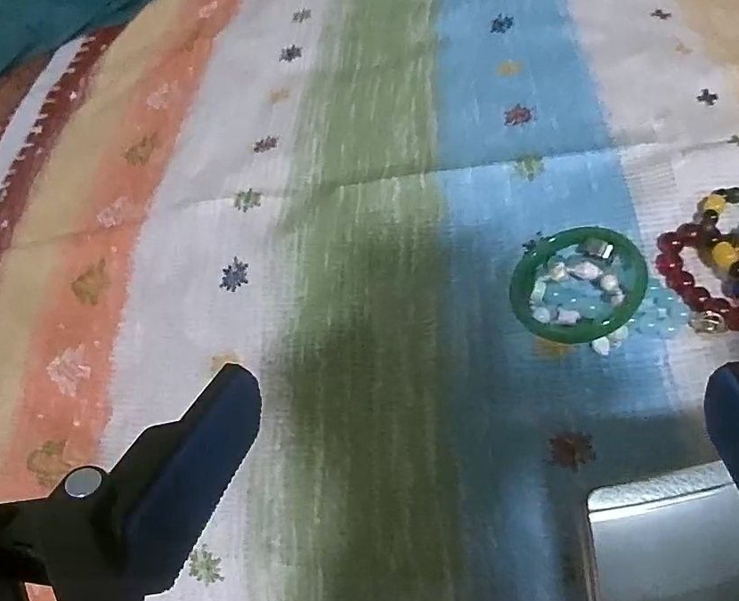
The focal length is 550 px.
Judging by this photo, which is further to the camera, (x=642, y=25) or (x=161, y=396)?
(x=642, y=25)

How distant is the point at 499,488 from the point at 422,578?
0.056 meters

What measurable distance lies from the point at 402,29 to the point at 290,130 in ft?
0.460

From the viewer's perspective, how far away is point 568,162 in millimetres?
317

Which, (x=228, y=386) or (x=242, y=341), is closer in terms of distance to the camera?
(x=228, y=386)

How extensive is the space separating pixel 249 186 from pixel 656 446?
302 millimetres

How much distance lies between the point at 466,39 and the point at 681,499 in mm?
371

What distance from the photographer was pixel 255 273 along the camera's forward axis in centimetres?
33.4

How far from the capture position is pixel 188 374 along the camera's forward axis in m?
0.311

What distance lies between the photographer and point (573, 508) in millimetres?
226

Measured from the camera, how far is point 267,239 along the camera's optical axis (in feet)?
1.131

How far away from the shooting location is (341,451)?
0.871 feet

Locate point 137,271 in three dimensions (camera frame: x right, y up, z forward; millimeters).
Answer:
(-165, 15, 362)

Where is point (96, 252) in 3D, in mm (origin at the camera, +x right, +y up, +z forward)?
(-212, 29, 384)

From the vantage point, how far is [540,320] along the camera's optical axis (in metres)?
0.276

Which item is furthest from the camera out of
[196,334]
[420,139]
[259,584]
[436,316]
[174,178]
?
[174,178]

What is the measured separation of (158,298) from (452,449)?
0.210 meters

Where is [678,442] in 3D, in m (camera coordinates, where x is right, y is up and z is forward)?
(0.142, -0.073, 0.226)

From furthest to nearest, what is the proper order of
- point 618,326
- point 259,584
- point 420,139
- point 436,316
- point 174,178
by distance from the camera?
point 174,178, point 420,139, point 436,316, point 618,326, point 259,584

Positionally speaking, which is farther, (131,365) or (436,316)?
(131,365)

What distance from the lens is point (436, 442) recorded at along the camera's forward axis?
257 mm

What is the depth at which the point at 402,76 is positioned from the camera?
0.399 metres

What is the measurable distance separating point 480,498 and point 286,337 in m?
0.136
